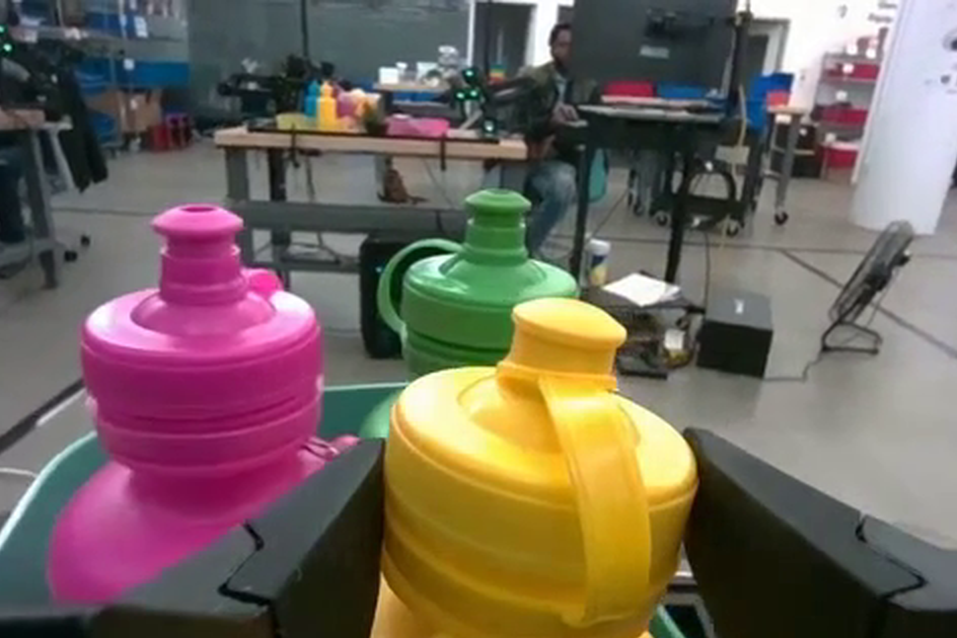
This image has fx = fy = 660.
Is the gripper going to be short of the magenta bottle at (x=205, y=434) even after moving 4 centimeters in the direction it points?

nope

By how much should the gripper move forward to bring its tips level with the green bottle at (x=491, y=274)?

Looks like 76 millimeters.

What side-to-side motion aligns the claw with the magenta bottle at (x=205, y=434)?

66 millimeters left, more or less.

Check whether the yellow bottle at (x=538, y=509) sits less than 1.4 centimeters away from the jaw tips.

nope

